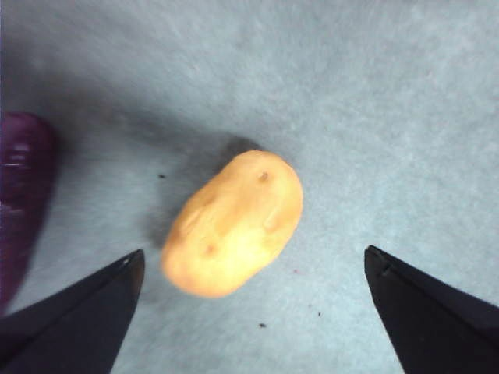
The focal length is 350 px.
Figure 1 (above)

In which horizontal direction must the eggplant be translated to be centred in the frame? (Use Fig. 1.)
right

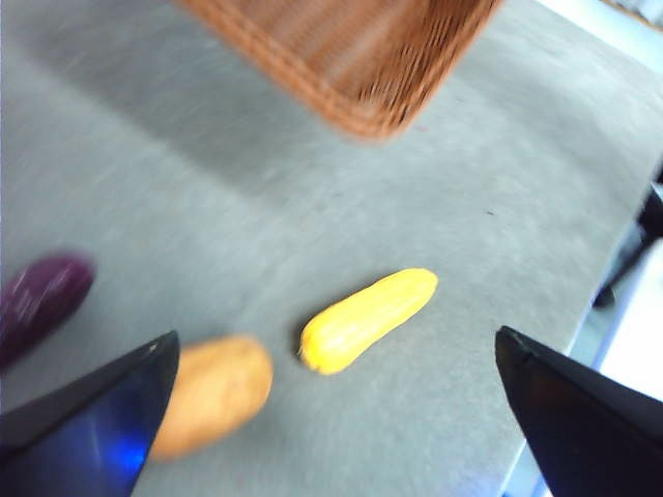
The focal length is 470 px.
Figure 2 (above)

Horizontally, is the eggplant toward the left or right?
left

